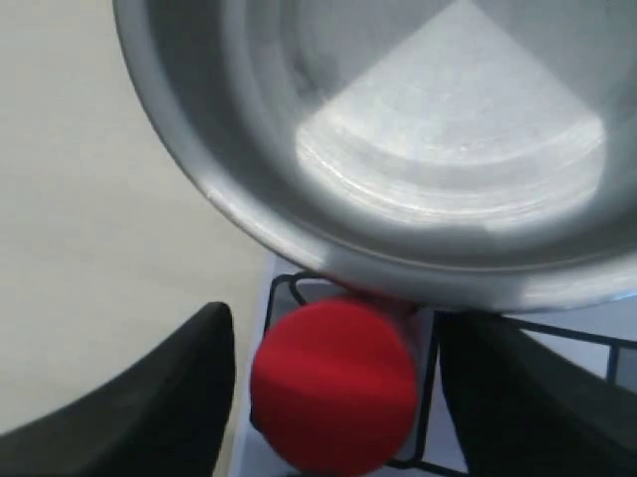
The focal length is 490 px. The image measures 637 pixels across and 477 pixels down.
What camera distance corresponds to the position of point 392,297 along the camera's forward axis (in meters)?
0.106

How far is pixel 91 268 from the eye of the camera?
170 millimetres

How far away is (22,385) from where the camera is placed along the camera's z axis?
0.566ft

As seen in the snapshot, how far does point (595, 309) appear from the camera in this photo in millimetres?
137

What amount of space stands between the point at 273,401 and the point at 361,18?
117 millimetres

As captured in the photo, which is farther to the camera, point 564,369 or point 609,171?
point 609,171

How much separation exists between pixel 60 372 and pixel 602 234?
17.2 centimetres

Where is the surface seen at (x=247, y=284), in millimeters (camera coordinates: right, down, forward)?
(-23, 21, 159)

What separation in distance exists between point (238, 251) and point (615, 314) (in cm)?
11.1

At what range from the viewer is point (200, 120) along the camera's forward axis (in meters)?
0.126

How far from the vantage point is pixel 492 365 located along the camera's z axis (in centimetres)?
8.8

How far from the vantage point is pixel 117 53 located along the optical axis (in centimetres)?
17.4

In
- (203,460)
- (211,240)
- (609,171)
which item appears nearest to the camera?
(203,460)

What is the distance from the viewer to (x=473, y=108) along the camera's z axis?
0.483 ft

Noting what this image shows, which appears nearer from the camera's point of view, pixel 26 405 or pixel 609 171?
pixel 609 171

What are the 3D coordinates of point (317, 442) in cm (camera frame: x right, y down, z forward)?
(0.0, 4.3, 9.5)

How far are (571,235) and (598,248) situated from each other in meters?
0.027

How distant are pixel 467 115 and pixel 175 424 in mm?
115

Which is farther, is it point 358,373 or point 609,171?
point 609,171

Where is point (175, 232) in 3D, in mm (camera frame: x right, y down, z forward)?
(-48, 4, 165)

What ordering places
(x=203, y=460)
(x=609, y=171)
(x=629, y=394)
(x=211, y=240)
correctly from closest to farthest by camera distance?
(x=629, y=394) → (x=203, y=460) → (x=609, y=171) → (x=211, y=240)

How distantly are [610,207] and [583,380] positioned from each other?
0.075m

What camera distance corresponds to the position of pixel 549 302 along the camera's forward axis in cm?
9.9
